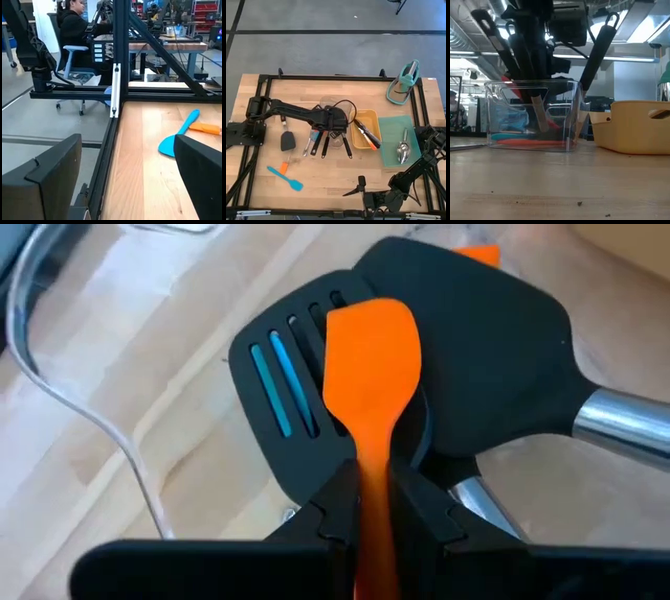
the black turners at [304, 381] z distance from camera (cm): 13.9
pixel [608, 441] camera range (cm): 9.7
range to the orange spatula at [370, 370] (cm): 11.1
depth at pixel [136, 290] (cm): 22.7
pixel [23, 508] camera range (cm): 25.0
